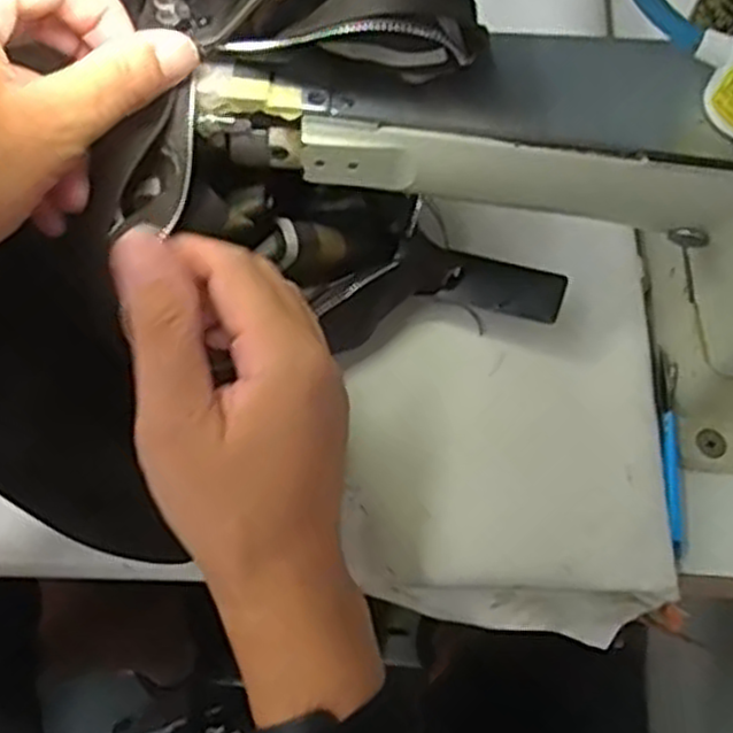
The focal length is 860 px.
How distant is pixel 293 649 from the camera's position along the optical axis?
0.922 feet

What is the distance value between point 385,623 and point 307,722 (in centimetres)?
80.3

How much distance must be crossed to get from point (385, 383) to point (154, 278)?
15.7 cm

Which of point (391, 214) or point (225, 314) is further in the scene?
point (391, 214)

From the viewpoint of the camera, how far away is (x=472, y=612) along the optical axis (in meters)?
0.426

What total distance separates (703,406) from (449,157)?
0.189 meters

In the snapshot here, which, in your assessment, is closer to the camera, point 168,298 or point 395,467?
point 168,298

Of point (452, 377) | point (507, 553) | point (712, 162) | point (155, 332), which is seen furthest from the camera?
point (452, 377)

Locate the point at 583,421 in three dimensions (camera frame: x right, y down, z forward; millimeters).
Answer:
(104, 26, 411)

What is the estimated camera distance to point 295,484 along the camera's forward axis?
0.285m

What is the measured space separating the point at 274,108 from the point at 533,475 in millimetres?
199

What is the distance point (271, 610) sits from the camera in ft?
0.925

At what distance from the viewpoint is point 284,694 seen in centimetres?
28.0

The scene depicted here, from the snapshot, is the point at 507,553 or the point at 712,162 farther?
the point at 507,553

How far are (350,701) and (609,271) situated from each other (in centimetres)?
26.2

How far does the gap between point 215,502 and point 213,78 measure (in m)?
0.152

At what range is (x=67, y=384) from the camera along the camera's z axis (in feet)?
1.191

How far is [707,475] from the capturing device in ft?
1.417

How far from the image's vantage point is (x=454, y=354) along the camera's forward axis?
16.61 inches

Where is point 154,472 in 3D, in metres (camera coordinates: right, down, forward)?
(-0.070, 0.035, 0.284)

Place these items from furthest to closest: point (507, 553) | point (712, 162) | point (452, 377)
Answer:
1. point (452, 377)
2. point (507, 553)
3. point (712, 162)

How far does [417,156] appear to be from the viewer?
327mm

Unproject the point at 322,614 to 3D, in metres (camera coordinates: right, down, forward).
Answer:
(-0.015, 0.084, 0.289)
